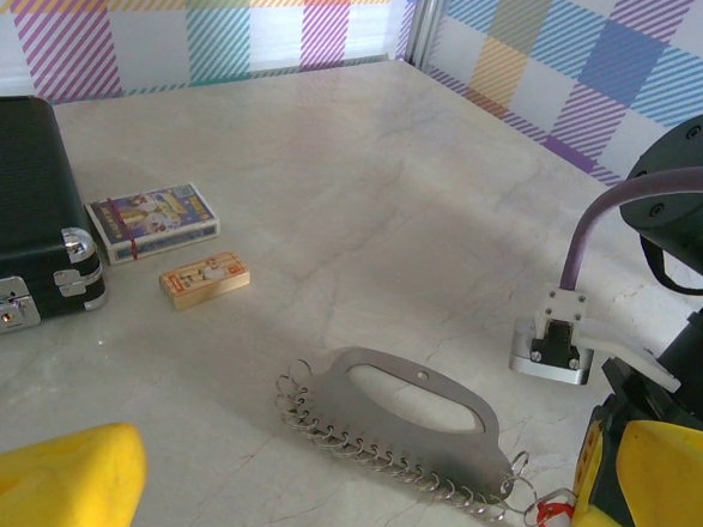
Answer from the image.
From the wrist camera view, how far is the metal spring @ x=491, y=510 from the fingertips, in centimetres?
Approximately 23.4 centimetres
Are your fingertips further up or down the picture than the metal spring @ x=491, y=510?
Up
